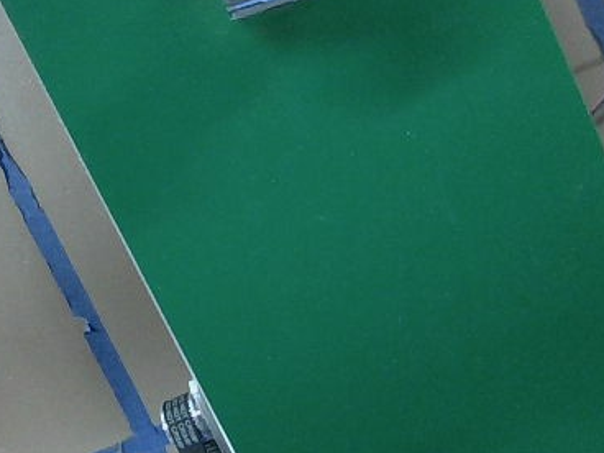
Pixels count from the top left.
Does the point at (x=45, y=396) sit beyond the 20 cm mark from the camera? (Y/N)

Y.

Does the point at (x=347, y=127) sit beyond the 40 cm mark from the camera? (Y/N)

N.

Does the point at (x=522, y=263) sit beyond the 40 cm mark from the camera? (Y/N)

N.

